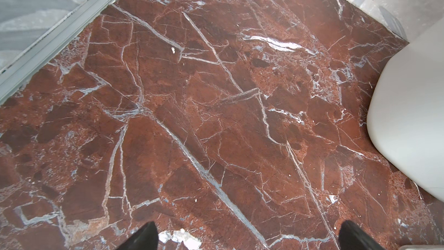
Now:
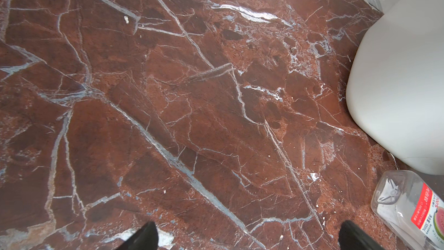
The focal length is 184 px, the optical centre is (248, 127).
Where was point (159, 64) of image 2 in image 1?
[197, 88]
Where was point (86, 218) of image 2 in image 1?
[131, 217]
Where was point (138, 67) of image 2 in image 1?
[180, 90]
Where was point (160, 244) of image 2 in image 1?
[190, 248]
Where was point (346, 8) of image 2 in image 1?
[368, 36]
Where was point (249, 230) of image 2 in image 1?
[268, 244]
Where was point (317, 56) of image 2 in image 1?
[338, 83]
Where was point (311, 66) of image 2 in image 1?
[333, 91]
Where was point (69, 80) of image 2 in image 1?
[126, 100]
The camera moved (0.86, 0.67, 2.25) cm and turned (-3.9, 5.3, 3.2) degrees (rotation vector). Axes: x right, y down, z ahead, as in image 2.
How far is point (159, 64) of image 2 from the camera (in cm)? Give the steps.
Same point in image 1: (197, 88)
Lens distortion: small
Without the rotation = (197, 88) rotated by (3.9, -5.3, -3.2) degrees = (175, 77)
Parallax in x = 175 - 159 = 16 px
Pixels from centre = 175 - 248 = -73 px
Depth = (focal length * move right - pixels from centre * move ahead) / parallax = (184 * 0.86 - (-73) * 2.25) / 16 = (158.24 - (-164.25)) / 16 = 322.49 / 16 = 20.2 cm
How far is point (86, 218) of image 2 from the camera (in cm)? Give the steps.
Same point in image 1: (131, 217)
Lens distortion: small, but non-square pixels can throw off triangulation
Depth ~ 15.5 cm
